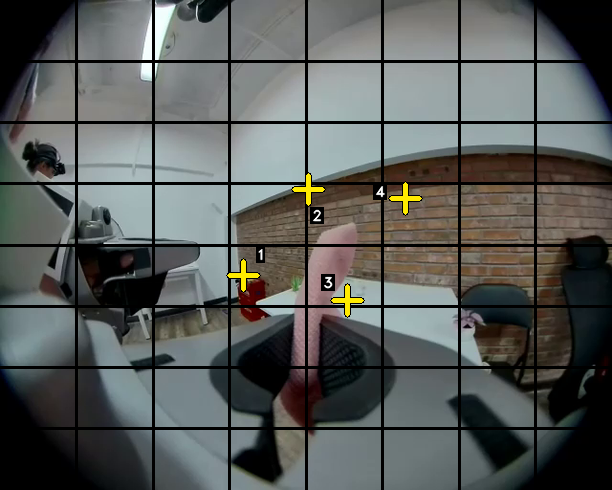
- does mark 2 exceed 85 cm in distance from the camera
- yes
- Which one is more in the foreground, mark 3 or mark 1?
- mark 3
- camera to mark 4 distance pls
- ~69.2 cm
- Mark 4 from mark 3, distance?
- ~62.9 cm
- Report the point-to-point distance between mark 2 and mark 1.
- ~166.5 cm
